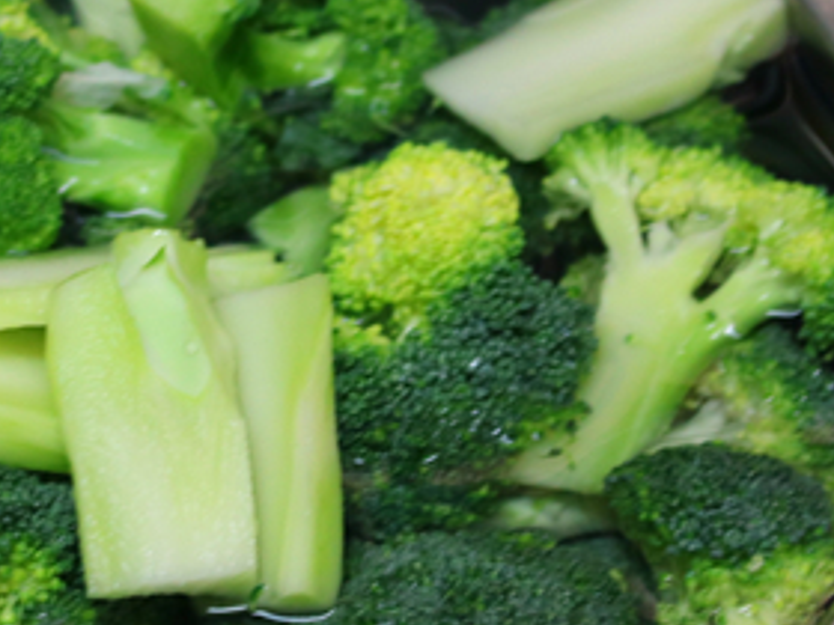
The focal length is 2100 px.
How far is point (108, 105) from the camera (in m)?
0.334
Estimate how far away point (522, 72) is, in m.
0.337
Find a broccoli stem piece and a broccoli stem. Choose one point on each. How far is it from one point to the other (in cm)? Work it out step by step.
Broccoli stem piece: at (34, 284), depth: about 31.0 cm
Broccoli stem: at (153, 424), depth: about 29.5 cm
Gap in the image plane: about 2.7 cm
Depth gap = 31.0 - 29.5 = 1.5 cm
Distance = sqrt(gap in the image plane^2 + depth gap^2) = sqrt(2.7^2 + 1.5^2) = 3.1 cm
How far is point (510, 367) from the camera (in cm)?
30.7
